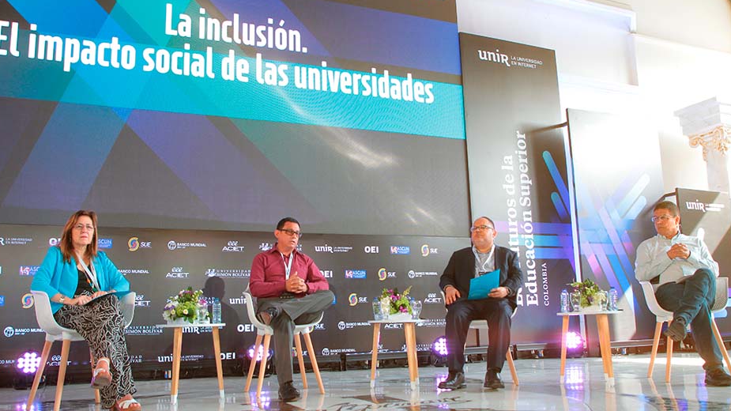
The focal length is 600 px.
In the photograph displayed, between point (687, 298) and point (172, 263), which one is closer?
point (687, 298)

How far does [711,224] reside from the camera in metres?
7.34

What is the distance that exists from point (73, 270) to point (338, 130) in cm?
317

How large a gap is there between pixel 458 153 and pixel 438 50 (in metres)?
1.19

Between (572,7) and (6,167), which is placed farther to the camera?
(572,7)

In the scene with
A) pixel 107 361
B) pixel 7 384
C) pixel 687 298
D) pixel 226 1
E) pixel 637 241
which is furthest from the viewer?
pixel 637 241

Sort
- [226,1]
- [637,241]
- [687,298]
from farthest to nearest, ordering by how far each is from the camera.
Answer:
[637,241]
[226,1]
[687,298]

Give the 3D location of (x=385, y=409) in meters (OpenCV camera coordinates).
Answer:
(0.10, 1.01, 2.95)

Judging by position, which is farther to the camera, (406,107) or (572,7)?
(572,7)

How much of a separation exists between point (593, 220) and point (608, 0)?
325 centimetres

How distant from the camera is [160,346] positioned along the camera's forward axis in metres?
5.00

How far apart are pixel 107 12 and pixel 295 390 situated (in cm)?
386

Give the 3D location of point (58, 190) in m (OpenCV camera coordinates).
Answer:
(-2.54, -0.12, 4.93)

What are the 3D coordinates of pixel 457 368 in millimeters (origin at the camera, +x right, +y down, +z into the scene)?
(583, 1029, 3778)

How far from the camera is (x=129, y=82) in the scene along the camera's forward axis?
528 cm

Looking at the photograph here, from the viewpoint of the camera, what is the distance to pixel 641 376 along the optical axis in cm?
419

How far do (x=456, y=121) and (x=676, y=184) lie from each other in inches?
149

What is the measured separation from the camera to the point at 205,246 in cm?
529

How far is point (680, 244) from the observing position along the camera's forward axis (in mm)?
3709

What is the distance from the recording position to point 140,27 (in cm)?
542

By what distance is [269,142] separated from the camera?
18.6 feet

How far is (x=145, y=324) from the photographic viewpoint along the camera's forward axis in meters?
4.99

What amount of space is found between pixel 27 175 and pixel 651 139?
6.82m
